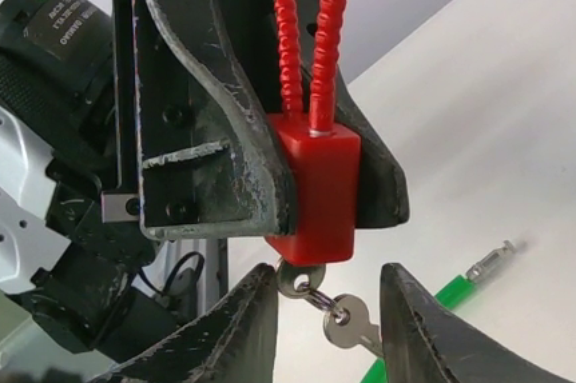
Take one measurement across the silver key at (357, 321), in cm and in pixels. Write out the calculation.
Actual size: about 1.4 cm
Edge pixels: (351, 347), (362, 301)
Apparent size = sqrt((362 - 351)^2 + (347 - 301)^2) = 47 px
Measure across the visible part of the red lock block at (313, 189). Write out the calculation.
Actual size: about 2.9 cm
Edge pixels: (311, 265), (315, 137)
Apparent size = sqrt((315 - 311)^2 + (265 - 137)^2) = 128 px
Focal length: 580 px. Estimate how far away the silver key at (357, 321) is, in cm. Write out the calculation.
Distance = focal length * actual size / apparent size = 580 * 1.4 / 47 = 17.3 cm
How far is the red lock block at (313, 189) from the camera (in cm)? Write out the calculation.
Distance = focal length * actual size / apparent size = 580 * 2.9 / 128 = 13.1 cm
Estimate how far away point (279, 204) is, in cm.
11.9
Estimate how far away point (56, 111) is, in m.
0.271
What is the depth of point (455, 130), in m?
0.480
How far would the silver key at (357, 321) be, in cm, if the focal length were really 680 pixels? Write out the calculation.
Distance = focal length * actual size / apparent size = 680 * 1.4 / 47 = 20.3 cm
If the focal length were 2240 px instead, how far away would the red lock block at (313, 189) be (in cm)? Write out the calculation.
Distance = focal length * actual size / apparent size = 2240 * 2.9 / 128 = 50.8 cm
